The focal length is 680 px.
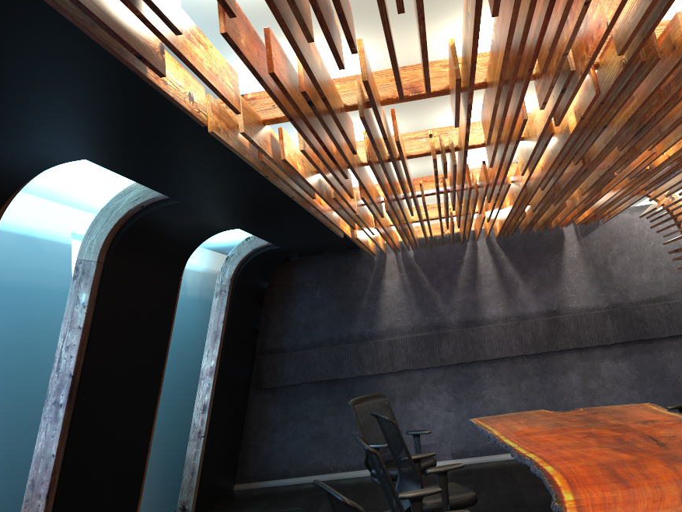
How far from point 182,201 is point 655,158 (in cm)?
385

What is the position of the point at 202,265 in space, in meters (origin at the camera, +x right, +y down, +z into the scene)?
(-2.25, 0.14, 11.26)

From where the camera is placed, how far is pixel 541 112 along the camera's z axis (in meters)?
4.08

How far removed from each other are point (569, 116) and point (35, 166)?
3.26m

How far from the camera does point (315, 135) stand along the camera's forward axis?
3663 mm

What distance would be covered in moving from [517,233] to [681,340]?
2.53 m

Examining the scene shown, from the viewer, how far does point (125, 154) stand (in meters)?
4.00

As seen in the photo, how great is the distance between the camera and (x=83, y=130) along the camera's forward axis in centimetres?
351

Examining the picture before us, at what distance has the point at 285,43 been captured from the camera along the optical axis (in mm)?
3934

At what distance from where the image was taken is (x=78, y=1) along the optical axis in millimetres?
1998

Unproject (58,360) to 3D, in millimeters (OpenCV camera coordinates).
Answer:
(-2135, 775, 5367)

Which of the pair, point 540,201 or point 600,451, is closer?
point 600,451

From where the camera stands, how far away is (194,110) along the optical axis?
316 cm

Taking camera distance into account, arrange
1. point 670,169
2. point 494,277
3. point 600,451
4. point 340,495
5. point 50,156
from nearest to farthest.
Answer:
point 340,495 < point 50,156 < point 600,451 < point 670,169 < point 494,277

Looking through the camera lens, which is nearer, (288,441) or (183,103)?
(183,103)

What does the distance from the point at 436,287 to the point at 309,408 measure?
8.09ft

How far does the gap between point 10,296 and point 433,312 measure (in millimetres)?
5605

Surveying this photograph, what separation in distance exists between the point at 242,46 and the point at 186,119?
3.67ft

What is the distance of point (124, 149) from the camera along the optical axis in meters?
3.91

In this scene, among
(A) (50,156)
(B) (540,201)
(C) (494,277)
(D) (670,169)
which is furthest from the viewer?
(C) (494,277)

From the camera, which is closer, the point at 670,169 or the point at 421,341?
the point at 670,169

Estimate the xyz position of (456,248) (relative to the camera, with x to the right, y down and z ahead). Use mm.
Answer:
(1659, -114, 9892)

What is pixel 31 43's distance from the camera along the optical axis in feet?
8.21
